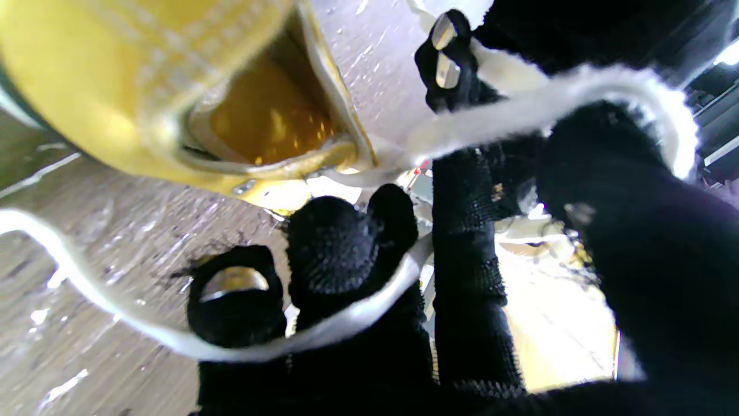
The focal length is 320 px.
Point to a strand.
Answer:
(519, 110)

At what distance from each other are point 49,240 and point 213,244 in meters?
0.096

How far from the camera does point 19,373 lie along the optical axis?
11.6cm

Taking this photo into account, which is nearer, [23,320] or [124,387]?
[23,320]

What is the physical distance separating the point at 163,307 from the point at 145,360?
4.5 cm

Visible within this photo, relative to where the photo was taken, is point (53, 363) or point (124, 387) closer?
point (53, 363)

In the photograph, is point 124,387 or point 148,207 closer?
point 148,207

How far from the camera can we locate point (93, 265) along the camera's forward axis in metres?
0.123

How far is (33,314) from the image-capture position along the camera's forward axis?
0.110 metres

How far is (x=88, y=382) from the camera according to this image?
6.19 inches

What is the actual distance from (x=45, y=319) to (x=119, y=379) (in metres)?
0.092

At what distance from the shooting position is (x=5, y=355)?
107mm

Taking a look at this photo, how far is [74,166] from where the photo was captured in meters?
0.098

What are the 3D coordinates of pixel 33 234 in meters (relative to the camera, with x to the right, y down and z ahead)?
(-0.104, 0.007, 0.096)

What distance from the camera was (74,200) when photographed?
0.339ft

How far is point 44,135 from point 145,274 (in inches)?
3.50

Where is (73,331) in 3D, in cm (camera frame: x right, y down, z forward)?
(-12.4, 5.0, 13.1)

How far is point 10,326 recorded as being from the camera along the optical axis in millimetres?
103
